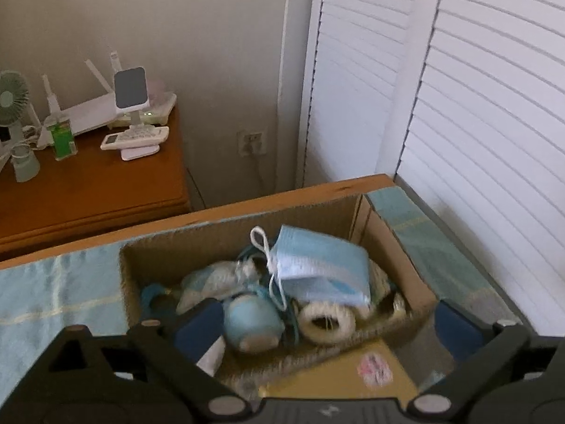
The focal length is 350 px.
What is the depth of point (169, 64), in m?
0.704
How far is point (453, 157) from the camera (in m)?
0.404
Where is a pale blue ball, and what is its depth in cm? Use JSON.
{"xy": [254, 318], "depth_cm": 24.9}
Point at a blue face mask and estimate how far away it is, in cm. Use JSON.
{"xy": [320, 266], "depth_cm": 25.7}
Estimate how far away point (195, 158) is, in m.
0.906
